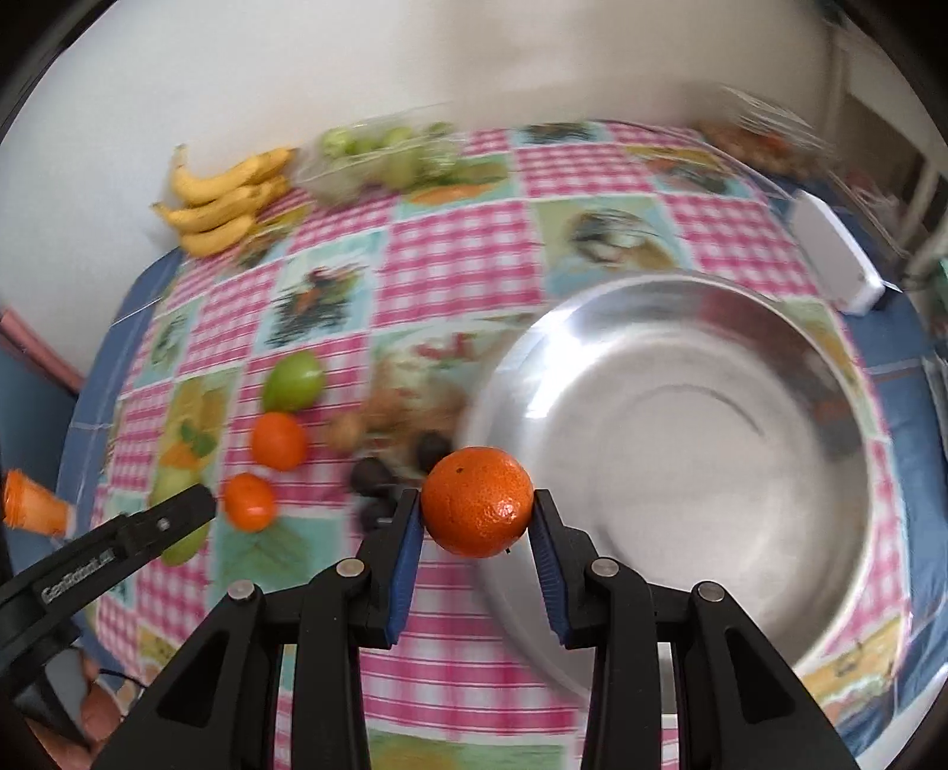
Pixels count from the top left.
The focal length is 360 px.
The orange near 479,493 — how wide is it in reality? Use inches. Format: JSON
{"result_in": 1.4}
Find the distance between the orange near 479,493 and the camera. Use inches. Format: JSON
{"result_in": 4.1}
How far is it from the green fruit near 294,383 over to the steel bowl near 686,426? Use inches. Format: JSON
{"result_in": 9.2}
